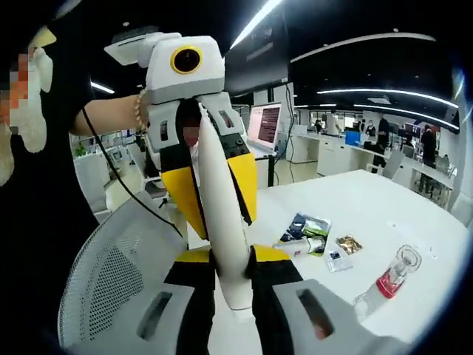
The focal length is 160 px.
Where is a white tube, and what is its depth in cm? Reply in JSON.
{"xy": [222, 214], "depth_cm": 8.0}
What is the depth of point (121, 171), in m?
3.563
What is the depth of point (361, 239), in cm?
29.7
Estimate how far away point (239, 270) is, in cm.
8.2
